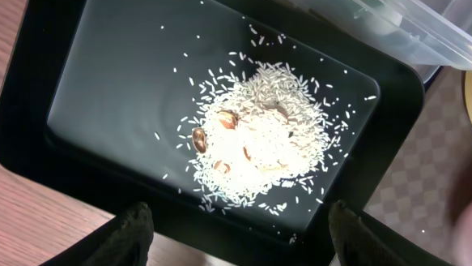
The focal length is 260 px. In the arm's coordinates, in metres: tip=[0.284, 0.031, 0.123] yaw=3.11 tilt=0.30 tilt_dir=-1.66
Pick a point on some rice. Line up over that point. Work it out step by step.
Rice: pixel (257, 141)
Where the gripper would land: (235, 139)
Gap right in the image ≈ 0.018 m
Gap up in the image ≈ 0.000 m
Image right, in the arm's axes = (cos(yaw), sin(yaw)) = (cos(3.11), sin(3.11)) = (-1.000, 0.032)
Image up, in the arm's axes = (-sin(yaw), cos(yaw)) = (-0.032, -1.000)
Move = gap right × image right + gap up × image up = 0.018 × (-1.000, 0.032) + 0.000 × (-0.032, -1.000) = (-0.018, 0.001) m
Goal = tip + move = (0.284, 0.031) + (-0.018, 0.001) = (0.266, 0.032) m
Length of the move = √((-0.018)² + 0.001²) = 0.018 m
Lined up to begin with (within 0.02 m)? 0.018 < 0.02, so yes
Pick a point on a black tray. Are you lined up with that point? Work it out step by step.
Black tray: pixel (27, 97)
Where the gripper would land: (235, 139)
Gap right in the image ≈ -0.159 m
Gap up in the image ≈ 0.034 m
Image right, in the arm's axes = (cos(yaw), sin(yaw)) = (cos(3.11), sin(3.11)) = (-1.000, 0.032)
Image up, in the arm's axes = (-sin(yaw), cos(yaw)) = (-0.032, -1.000)
Move = gap right × image right + gap up × image up = -0.159 × (-1.000, 0.032) + 0.034 × (-0.032, -1.000) = (0.158, -0.039) m
Goal = tip + move = (0.284, 0.031) + (0.158, -0.039) = (0.442, -0.008) m
Length of the move = √(0.158² + (-0.039)²) = 0.163 m
Lined up (within 0.02 m)? 0.163 ≥ 0.02, so no
